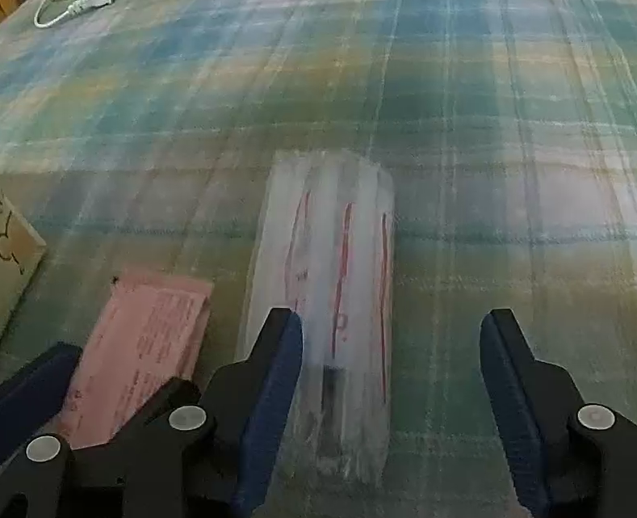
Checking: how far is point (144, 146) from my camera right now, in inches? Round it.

9

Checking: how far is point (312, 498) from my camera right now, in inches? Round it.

5

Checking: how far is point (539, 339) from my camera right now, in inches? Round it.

5

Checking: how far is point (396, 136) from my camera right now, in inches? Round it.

8

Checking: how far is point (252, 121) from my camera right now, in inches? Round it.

9

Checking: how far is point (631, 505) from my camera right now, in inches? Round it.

2

